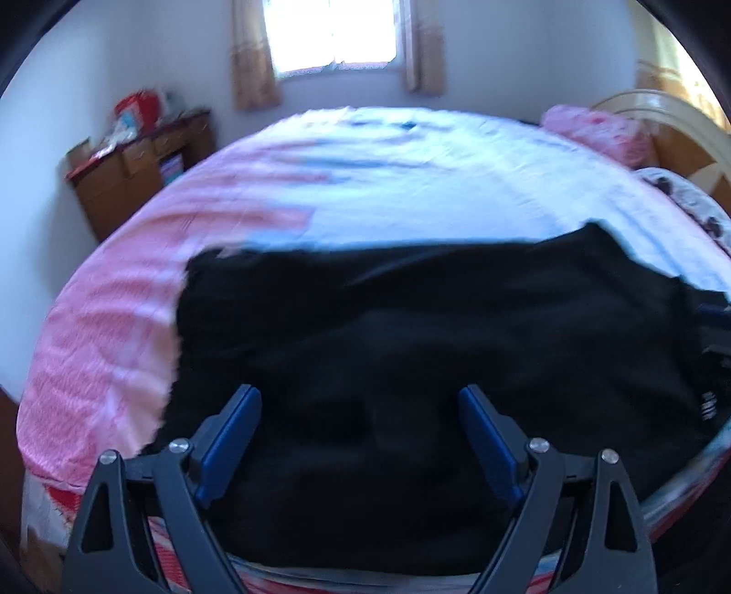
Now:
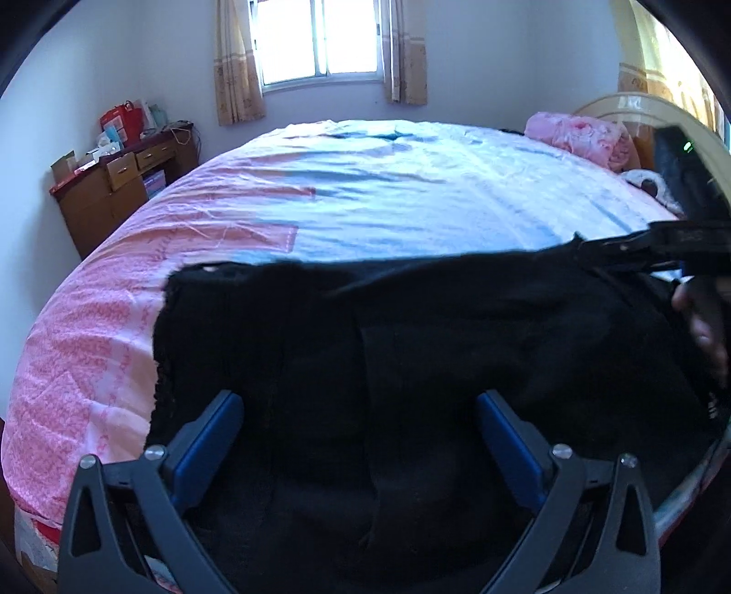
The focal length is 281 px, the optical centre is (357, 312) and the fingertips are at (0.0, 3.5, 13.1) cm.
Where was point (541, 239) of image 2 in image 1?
[545, 229]
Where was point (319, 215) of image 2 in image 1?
[333, 200]
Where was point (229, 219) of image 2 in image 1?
[246, 203]
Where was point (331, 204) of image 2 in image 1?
[345, 189]
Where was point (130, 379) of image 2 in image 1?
[152, 349]
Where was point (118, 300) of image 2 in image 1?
[141, 277]
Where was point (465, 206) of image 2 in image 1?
[475, 193]
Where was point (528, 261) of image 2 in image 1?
[528, 252]
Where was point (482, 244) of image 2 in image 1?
[488, 230]
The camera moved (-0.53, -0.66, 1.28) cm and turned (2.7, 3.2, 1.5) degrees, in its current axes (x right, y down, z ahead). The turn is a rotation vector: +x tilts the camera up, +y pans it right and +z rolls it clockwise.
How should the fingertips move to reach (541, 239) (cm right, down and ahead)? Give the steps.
In image 1: (545, 229)
Lens distortion: too large to triangulate
Depth by eye ≈ 22.7 cm
Right of the camera ≈ 18.2 cm
Down from the camera ≈ -7.2 cm
From the fingertips = (right, down, depth) - fingertips = (18.2, -7.2, 22.7) - (0.0, 3.5, 13.1) = (18.2, -10.7, 9.6) cm
Between the fingers? no
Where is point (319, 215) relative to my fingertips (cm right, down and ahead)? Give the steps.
In image 1: (333, 200)
Lens distortion: small
With the camera's turn undone = (333, 200) rotated by (-2.7, -3.2, -1.5) degrees = (315, 215)
Parallax in x = 315 - 319 = -4 px, too small to triangulate
Depth by eye ≈ 25.9 cm
Right of the camera ≈ -3.7 cm
Down from the camera ≈ -9.4 cm
From the fingertips = (right, down, depth) - fingertips = (-3.7, -9.4, 25.9) - (0.0, 3.5, 13.1) = (-3.7, -12.9, 12.8) cm
Between the fingers? no
